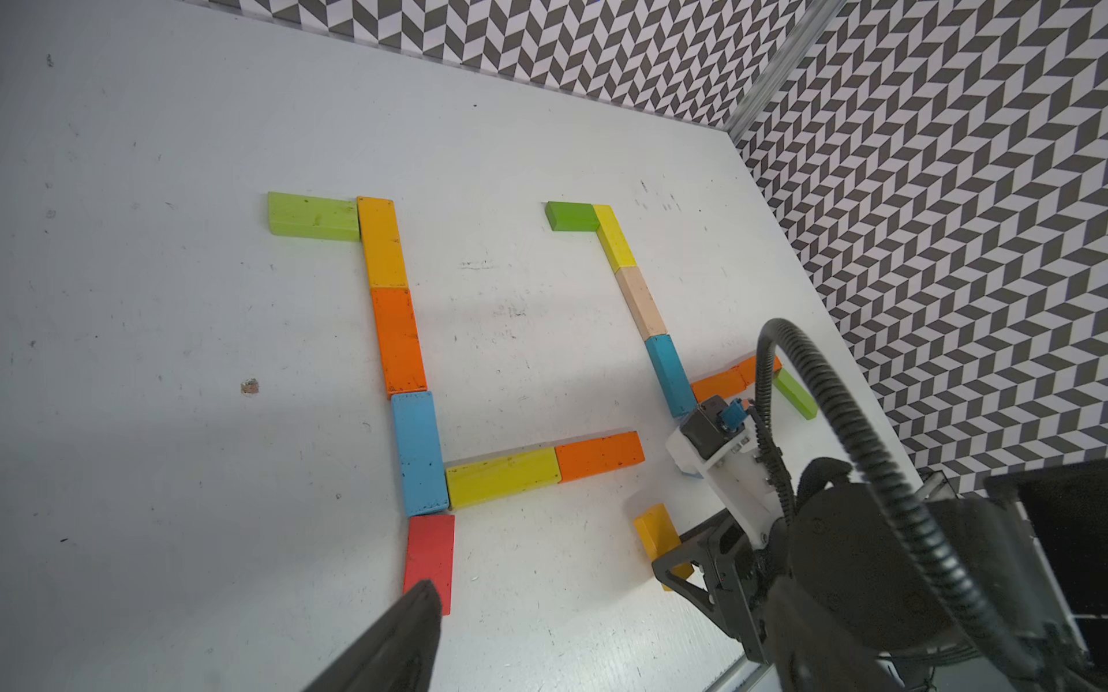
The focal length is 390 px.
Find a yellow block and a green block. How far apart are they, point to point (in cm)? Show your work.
Yellow block: at (482, 481), depth ~ 29.9 cm
Green block: at (306, 217), depth ~ 31.6 cm
Difference in the image plane ~ 24.8 cm
Depth difference = 31.6 - 29.9 = 1.7 cm
Straight-line distance = sqrt(difference in the image plane**2 + depth difference**2) = sqrt(24.8**2 + 1.7**2) = 24.9 cm
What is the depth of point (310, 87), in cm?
38.4
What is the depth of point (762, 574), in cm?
23.3
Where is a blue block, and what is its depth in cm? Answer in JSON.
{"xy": [413, 407], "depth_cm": 29.5}
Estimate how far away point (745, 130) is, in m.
0.826
